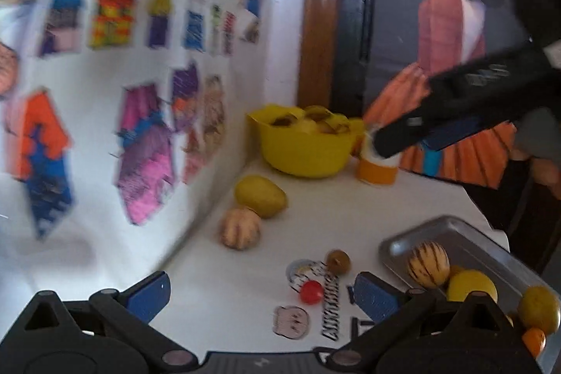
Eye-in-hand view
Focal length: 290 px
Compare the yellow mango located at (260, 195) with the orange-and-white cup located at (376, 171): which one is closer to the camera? The yellow mango, it seems.
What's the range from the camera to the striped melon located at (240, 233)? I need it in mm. 316 millimeters or so.
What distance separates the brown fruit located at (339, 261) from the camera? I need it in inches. Approximately 11.7 inches.
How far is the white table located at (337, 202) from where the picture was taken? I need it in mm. The depth is 454 millimeters.
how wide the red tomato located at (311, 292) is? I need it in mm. Roughly 25 millimeters.
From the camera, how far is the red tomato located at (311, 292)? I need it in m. Estimated at 0.262 meters.
